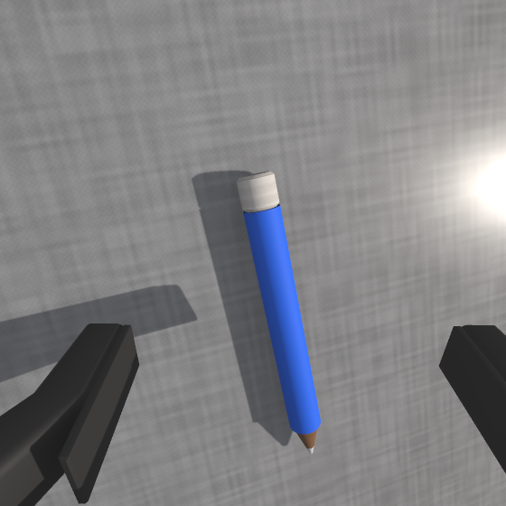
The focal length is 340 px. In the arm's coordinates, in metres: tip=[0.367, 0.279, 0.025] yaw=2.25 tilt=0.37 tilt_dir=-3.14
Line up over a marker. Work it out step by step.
Marker: at (280, 301)
Spot straight below the gripper: (254, 295)
Error right in the picture ≈ 0.006 m
Error up in the picture ≈ 0.001 m
Picture right, in the arm's axes = (cos(yaw), sin(yaw)) = (cos(2.25), sin(2.25)) = (-0.628, 0.778)
Picture up, in the arm's axes = (-sin(yaw), cos(yaw)) = (-0.778, -0.628)
Move = error right × picture right + error up × picture up = 0.006 × (-0.628, 0.778) + 0.001 × (-0.778, -0.628) = (-0.005, 0.004) m
Goal = tip + move = (0.367, 0.279) + (-0.005, 0.004) = (0.362, 0.283) m
Length of the move = √((-0.005)² + 0.004²) = 0.006 m
Lined up before moving (within 0.02 m)? 0.006 < 0.02, so yes
